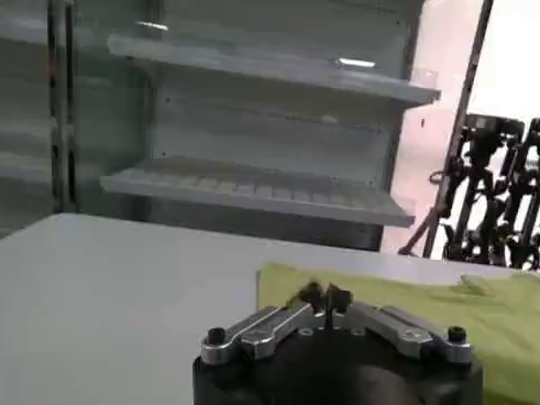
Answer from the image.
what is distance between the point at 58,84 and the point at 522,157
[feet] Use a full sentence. In the real scene, the point at 58,84 and the point at 522,157 are separated by 4.4 ft, point to point.
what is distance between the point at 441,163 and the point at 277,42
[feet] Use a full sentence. In the real scene, the point at 441,163 and the point at 277,42 are separated by 2.6 ft, point to point.
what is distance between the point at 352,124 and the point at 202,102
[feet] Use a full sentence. In the real scene, the point at 352,124 and the point at 202,102 are separated by 1.8 ft, point to point.
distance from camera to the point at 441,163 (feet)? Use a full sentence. The photo places the point at 441,163 at a depth of 4.6 ft.
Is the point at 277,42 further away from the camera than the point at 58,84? Yes.
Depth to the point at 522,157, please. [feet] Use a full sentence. In camera coordinates, the point at 522,157 has a depth of 3.7 ft.
